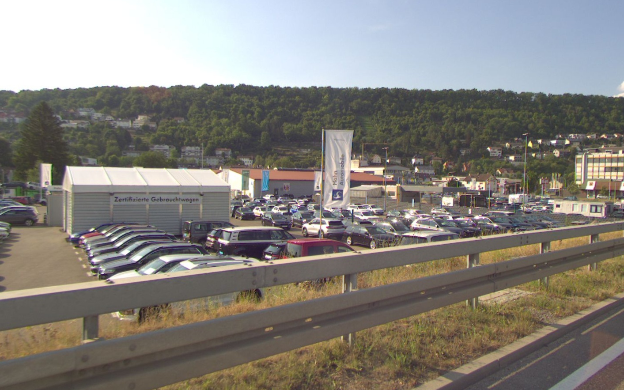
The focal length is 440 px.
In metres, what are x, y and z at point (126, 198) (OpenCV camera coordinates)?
(-13.71, 0.20, 32.84)

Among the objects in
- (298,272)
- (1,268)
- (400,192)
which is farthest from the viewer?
(400,192)

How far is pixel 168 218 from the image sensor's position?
113 ft

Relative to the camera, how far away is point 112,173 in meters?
35.1

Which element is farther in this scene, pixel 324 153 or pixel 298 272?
pixel 324 153

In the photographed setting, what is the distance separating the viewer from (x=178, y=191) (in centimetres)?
3483

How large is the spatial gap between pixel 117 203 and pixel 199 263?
22.0 metres

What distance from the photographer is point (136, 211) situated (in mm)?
33281

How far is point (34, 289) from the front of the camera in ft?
55.8

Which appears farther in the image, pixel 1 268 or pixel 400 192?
pixel 400 192

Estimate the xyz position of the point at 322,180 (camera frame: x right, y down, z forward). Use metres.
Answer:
(0.55, -0.76, 23.33)

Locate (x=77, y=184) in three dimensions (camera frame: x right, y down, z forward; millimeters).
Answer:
(-16447, -695, 31127)

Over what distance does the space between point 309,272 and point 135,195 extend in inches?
813

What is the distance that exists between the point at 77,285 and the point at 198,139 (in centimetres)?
4336

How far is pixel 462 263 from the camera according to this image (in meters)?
7.60

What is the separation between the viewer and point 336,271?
18.3 m

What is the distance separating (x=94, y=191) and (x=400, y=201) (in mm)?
57338

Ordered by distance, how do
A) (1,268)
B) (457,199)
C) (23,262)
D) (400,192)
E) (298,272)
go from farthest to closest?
(400,192), (457,199), (23,262), (1,268), (298,272)

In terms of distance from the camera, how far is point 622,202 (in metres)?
76.1

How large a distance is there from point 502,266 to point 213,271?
8.79 metres

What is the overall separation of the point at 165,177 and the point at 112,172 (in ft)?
13.4

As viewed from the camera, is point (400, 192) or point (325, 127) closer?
point (325, 127)

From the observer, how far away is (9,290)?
55.1 ft
